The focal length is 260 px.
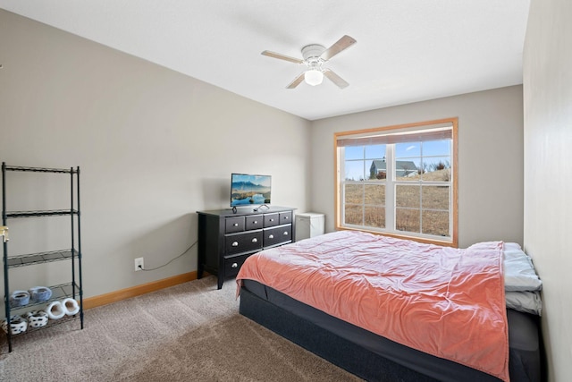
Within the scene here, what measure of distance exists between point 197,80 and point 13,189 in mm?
2115

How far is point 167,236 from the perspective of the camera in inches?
122

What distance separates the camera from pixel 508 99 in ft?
10.9

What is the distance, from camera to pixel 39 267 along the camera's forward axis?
2268 millimetres

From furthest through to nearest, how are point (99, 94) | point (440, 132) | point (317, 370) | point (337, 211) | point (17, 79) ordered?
1. point (337, 211)
2. point (440, 132)
3. point (99, 94)
4. point (17, 79)
5. point (317, 370)

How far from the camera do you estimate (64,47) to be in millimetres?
2348

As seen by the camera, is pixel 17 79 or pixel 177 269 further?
pixel 177 269

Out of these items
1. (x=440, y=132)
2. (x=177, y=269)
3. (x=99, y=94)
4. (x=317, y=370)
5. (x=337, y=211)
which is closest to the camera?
(x=317, y=370)

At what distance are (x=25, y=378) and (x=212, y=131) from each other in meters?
2.79

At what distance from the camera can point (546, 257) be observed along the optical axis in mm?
1297

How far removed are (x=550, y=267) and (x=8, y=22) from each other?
3887mm

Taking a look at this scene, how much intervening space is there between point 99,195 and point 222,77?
6.16ft

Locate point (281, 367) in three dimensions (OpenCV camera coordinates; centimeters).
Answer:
(-3, 118, 177)

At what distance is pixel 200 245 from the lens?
133 inches

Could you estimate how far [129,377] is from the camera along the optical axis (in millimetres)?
1651

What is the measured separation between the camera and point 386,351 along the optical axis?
153 cm

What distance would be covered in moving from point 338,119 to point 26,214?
4.37 meters

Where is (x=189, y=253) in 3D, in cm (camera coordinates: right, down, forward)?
(-122, 79, 331)

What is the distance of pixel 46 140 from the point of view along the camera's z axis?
228 cm

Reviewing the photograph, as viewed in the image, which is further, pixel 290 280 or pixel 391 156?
pixel 391 156

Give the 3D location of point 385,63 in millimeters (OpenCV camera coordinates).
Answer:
(1053, -1341, 2783)

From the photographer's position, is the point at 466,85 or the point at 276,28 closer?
the point at 276,28

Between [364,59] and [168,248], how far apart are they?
3001 mm
